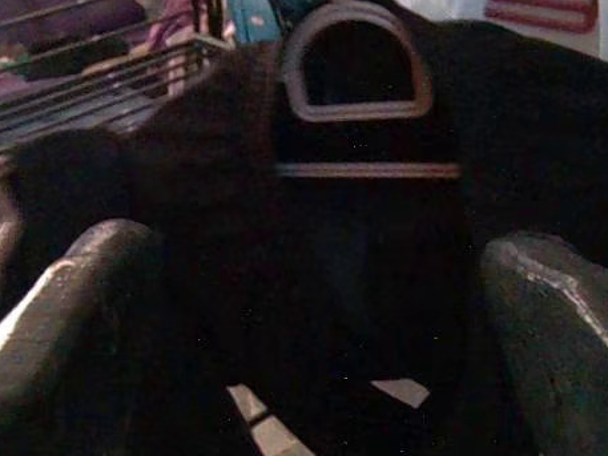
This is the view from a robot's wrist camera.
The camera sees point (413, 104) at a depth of twenty-six centimetres.
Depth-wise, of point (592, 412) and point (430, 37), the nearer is point (592, 412).
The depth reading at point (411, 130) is twenty-seven centimetres.
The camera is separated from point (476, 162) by twenty-four centimetres.
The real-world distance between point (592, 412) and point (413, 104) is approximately twenty-one centimetres.
